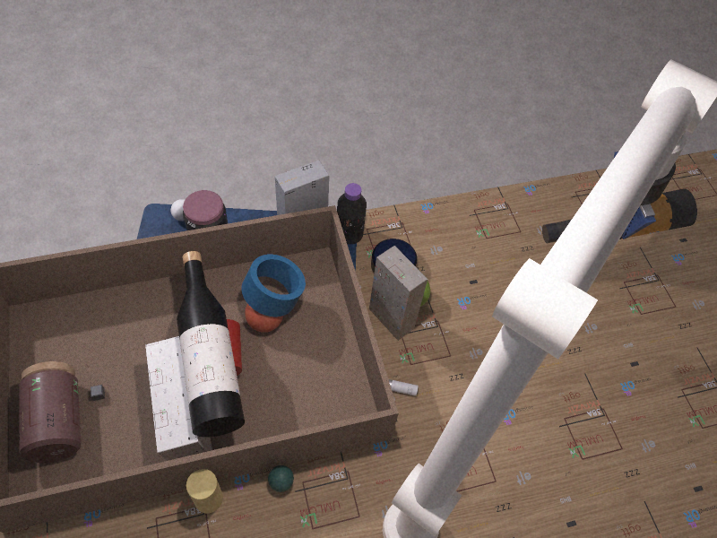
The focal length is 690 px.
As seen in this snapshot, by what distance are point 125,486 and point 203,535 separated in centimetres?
14.2

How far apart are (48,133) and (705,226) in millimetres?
1973

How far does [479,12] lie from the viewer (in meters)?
2.750

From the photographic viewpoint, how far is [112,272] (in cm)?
120.9

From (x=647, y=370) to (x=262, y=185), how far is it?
1362 mm

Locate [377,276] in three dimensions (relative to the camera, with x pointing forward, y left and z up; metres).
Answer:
(1.150, -0.032, -0.013)

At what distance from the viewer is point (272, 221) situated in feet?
3.961

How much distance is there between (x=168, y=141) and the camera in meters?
2.286

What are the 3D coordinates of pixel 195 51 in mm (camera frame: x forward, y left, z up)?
(2528, 598, 799)

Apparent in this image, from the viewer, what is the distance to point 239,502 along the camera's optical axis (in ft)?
3.480

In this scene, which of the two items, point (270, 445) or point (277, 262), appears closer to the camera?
point (270, 445)

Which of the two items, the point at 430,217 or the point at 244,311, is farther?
the point at 430,217

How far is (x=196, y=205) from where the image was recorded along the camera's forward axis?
1201mm

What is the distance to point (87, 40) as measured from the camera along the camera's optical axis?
2523mm

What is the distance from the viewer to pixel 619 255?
1358 mm

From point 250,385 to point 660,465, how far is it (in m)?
0.692

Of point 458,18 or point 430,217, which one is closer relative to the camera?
point 430,217
